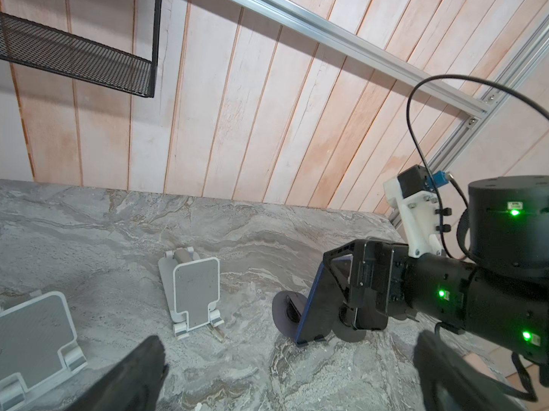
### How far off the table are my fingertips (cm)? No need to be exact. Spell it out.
thirty centimetres

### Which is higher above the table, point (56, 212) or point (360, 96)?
point (360, 96)

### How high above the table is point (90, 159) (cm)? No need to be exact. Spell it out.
six centimetres

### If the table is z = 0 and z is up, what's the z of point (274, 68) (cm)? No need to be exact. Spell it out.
twenty-nine centimetres

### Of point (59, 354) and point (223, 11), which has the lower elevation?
point (59, 354)

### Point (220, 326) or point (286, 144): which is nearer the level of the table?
point (220, 326)

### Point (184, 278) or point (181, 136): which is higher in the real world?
point (181, 136)

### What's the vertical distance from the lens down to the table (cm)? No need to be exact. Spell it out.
thirty-nine centimetres

